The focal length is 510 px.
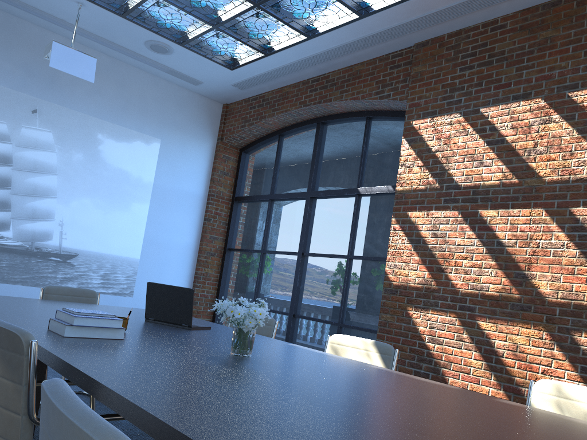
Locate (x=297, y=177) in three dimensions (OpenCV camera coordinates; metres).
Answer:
(0.06, -0.90, 7.29)

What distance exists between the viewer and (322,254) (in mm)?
6585

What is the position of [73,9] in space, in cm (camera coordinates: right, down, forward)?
(-253, -266, 585)

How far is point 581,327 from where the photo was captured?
3797 millimetres

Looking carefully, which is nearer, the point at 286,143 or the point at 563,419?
the point at 563,419

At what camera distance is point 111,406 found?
1.46 metres

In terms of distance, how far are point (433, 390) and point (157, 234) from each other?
587 cm

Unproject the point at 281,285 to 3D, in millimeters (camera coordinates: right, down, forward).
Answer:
(-165, 629, 7134)

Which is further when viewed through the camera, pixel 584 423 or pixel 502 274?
pixel 502 274

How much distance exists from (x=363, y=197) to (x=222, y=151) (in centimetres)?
287

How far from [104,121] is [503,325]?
5.65m

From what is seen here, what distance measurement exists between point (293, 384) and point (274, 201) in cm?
572

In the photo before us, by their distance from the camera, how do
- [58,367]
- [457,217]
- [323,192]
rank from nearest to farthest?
[58,367]
[457,217]
[323,192]

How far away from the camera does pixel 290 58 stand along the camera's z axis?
6.26 metres

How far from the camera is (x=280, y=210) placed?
7.45m

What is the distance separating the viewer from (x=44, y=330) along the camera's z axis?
2.45m

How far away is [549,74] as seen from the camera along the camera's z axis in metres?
4.32

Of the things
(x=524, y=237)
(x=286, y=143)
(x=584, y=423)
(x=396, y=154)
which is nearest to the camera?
(x=584, y=423)

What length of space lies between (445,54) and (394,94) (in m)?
0.68

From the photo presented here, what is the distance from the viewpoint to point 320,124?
7.03 metres

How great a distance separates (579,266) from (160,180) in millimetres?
5657

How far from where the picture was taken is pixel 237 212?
8.25m

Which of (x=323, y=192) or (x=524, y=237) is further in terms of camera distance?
(x=323, y=192)
